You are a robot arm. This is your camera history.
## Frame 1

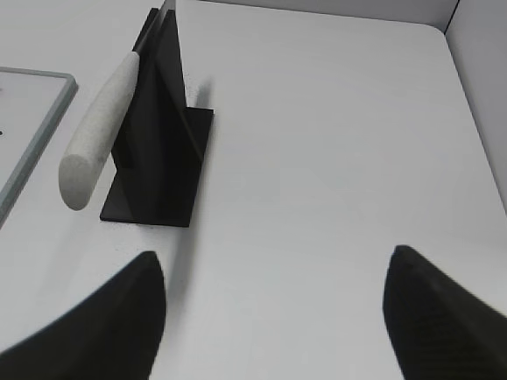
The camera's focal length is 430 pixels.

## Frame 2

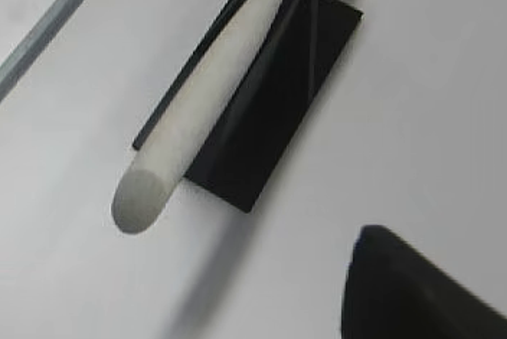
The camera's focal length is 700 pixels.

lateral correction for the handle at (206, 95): Right
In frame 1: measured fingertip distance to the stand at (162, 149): 0.30 meters
